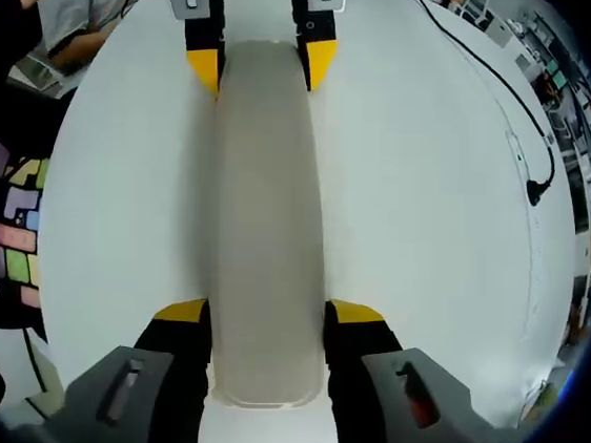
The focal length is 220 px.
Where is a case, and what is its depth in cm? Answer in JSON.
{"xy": [264, 214], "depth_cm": 10.0}
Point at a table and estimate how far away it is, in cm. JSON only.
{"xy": [420, 192], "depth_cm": 13.7}
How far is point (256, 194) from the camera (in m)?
0.103
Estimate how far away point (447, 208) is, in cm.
13.4
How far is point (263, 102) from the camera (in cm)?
11.5
